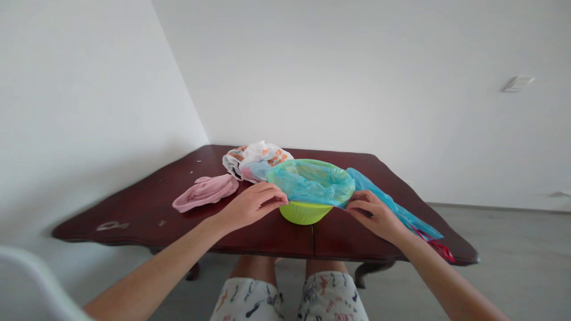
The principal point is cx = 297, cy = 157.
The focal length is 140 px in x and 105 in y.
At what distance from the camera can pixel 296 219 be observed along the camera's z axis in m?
0.469

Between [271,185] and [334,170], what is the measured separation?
22.4 cm

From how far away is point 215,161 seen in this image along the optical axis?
3.494ft

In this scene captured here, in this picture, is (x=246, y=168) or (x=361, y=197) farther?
(x=246, y=168)

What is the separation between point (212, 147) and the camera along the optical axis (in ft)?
3.913

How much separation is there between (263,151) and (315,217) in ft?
1.391

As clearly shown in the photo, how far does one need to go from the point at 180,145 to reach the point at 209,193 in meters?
0.558

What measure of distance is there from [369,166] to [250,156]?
0.787 m

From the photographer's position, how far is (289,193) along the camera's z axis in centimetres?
33.7

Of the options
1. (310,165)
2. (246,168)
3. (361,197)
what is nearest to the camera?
(361,197)

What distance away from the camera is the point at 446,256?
1.380 feet

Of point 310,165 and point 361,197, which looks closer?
point 361,197

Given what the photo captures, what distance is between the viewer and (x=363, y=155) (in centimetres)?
108.1

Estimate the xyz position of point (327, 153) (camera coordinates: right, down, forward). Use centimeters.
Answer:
(25.0, -4.7, 114.5)

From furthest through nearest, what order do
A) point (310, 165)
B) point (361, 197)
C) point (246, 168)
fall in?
1. point (246, 168)
2. point (310, 165)
3. point (361, 197)

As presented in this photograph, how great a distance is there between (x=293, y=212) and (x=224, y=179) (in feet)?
1.113

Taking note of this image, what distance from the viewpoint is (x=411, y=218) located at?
0.518 metres

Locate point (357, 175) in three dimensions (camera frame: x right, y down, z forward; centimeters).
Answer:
(30.7, 11.8, 70.4)

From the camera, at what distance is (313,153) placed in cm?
119.6

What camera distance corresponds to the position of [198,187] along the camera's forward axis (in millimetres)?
542

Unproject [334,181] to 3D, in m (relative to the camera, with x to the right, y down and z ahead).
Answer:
(0.118, 0.096, 0.441)

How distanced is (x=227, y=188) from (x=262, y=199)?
35.7 centimetres
